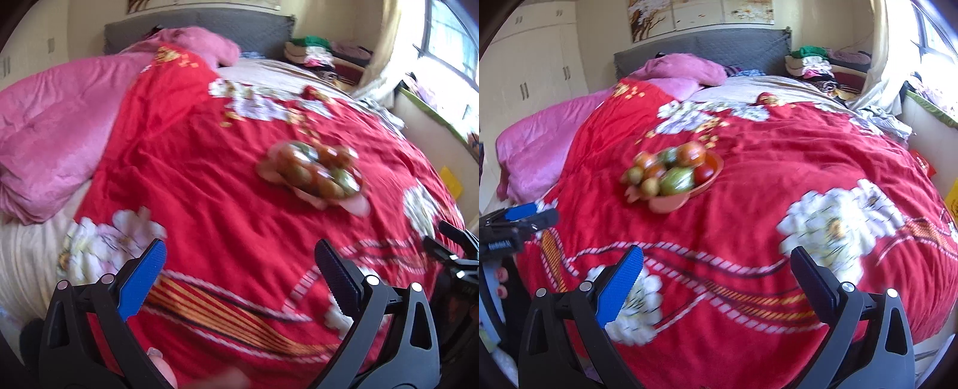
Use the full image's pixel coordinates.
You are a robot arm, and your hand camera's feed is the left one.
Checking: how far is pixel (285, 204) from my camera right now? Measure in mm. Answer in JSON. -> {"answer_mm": 218}
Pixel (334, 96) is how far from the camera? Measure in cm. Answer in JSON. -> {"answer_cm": 68.3}
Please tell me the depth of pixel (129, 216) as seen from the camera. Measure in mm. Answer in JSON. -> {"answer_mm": 187}
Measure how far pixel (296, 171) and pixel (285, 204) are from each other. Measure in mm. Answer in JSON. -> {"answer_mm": 43}
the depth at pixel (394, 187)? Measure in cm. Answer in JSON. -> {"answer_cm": 24.2}
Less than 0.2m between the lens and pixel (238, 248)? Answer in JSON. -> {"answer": true}
